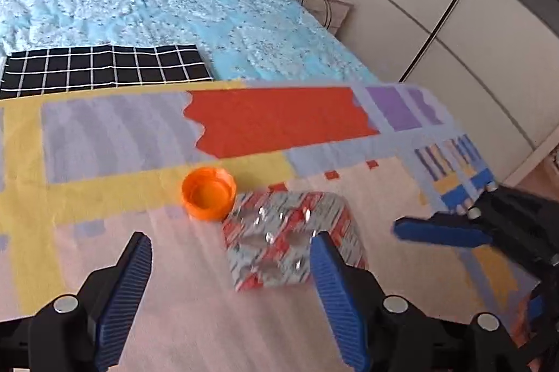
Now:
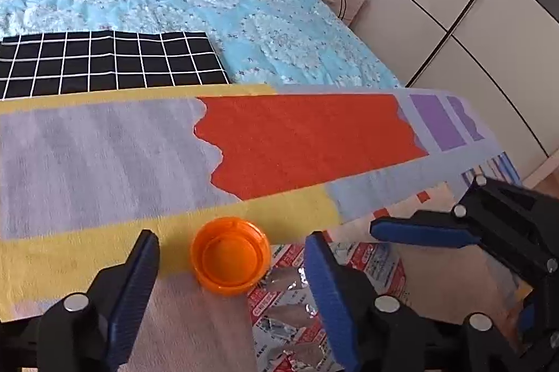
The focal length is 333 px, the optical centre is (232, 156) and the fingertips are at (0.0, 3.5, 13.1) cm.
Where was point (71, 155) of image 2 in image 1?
[96, 128]
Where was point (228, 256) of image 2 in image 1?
[207, 191]
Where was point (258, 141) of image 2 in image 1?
[231, 120]
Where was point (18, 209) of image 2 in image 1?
[59, 164]
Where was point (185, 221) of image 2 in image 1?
[177, 172]
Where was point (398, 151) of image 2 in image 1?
[351, 130]
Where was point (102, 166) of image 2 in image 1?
[119, 136]
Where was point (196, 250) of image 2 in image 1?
[184, 188]
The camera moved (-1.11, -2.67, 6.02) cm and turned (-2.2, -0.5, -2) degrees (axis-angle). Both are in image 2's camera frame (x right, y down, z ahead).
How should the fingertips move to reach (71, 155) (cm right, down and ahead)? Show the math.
In image 1: (96, 128)
Lens distortion: too large to triangulate
Estimated depth: about 13.3 cm
Right of the camera: about -7.0 cm
Down from the camera: about -0.1 cm
Offset = (right, down, depth) - fingertips = (-7.0, -0.1, 13.3) - (0.0, 3.5, 13.1) = (-7.0, -3.6, 0.2) cm
Would closing now pinch that exact spot? no
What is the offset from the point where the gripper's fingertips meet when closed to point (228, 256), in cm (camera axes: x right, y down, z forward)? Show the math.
In image 1: (207, 191)
Lens distortion: small
Without the rotation = (207, 191) rotated by (2.2, 0.5, 2) degrees = (209, 177)
Shift in y = 177 - 256 = -79 px
Pixels from centre = 177 - 156 = 21 px
Depth = (focal length * move down - pixels from centre * move ahead) / shift = (333 * (-2.67) - 21 * 6.02) / (-79) = (-889.11 - 126.42) / (-79) = -1015.53 / (-79) = 12.9 cm
Right of the camera = (x - centre x) * depth / focal length = (228 - 232) * 12.9 / 333 = -0.2 cm
Down from the camera = (y - centre y) * depth / focal length = (256 - 156) * 12.9 / 333 = 3.9 cm
Offset = (right, down, depth) - fingertips = (-0.2, 3.9, 12.9) - (0.0, 3.5, 13.1) = (-0.2, 0.4, -0.2) cm
Would closing now pinch that exact spot? yes
